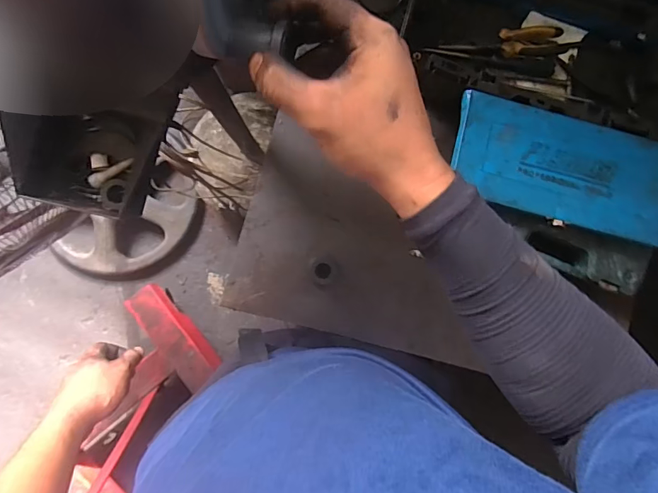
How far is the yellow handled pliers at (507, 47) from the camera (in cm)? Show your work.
Opposite edges: (423, 49), (580, 46)
Physical size parallel to the image plane ≈ 24.5 cm
Apparent size = √((580 - 423)² + (49 - 46)²) = 157 px
Focal length ≈ 430 px
Depth = focal length · physical size / apparent size = 430 · 24.5 / 157 = 67.1 cm
